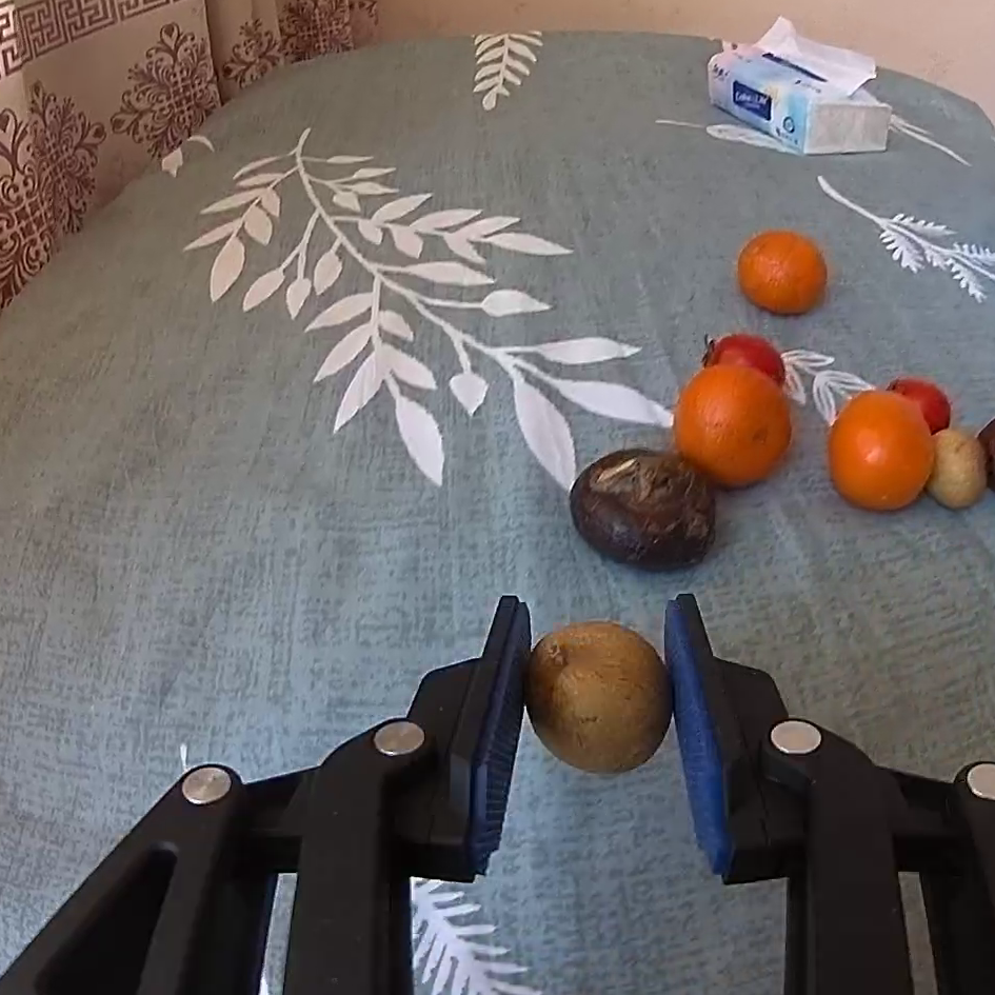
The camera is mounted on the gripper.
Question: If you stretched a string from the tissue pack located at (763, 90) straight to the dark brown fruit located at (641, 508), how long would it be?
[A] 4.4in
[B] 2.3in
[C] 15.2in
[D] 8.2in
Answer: [C] 15.2in

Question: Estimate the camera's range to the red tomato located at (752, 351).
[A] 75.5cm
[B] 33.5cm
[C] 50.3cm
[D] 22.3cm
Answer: [D] 22.3cm

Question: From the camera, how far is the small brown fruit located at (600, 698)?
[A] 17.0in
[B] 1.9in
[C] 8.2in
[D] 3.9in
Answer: [D] 3.9in

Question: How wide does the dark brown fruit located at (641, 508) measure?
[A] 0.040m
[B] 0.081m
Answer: [A] 0.040m

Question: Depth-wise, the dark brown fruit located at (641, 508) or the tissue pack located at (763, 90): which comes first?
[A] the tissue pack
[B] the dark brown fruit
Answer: [B] the dark brown fruit

